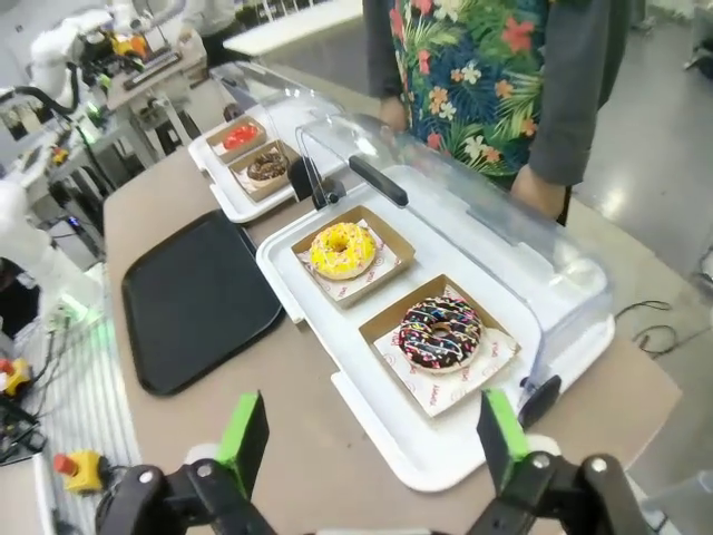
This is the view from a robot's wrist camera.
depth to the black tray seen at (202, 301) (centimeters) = 61
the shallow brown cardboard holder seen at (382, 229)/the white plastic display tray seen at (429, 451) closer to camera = white plastic display tray
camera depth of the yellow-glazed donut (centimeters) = 58
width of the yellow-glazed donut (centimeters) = 9
